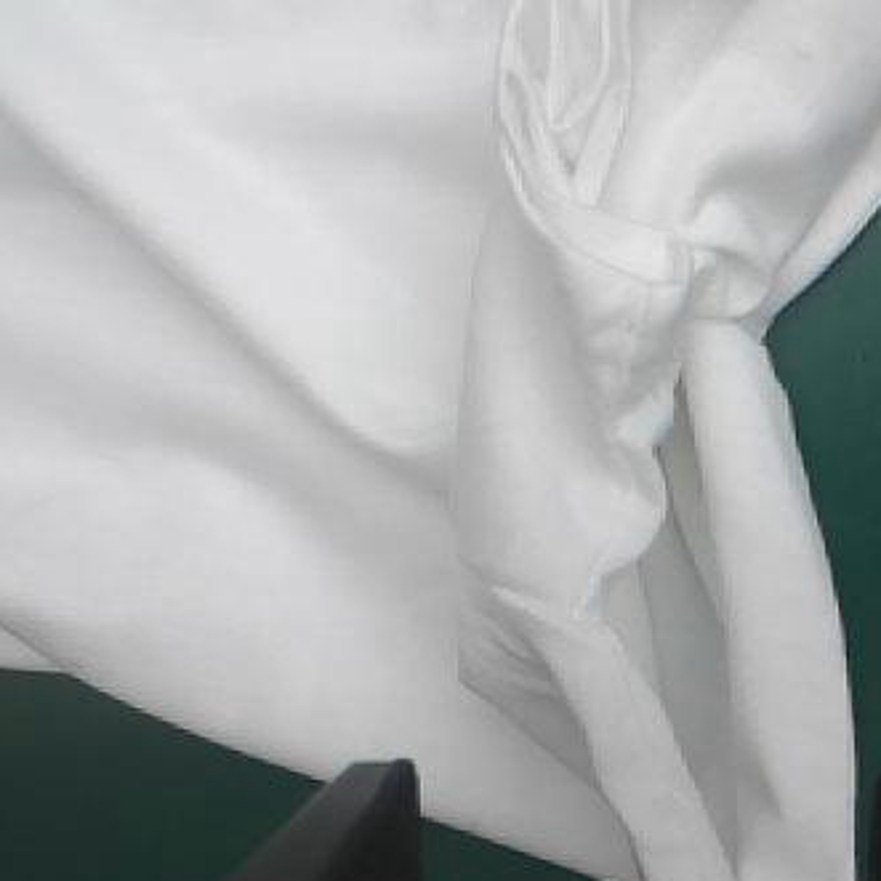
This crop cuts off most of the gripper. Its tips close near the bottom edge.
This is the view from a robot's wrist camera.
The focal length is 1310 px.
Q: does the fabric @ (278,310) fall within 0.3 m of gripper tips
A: yes
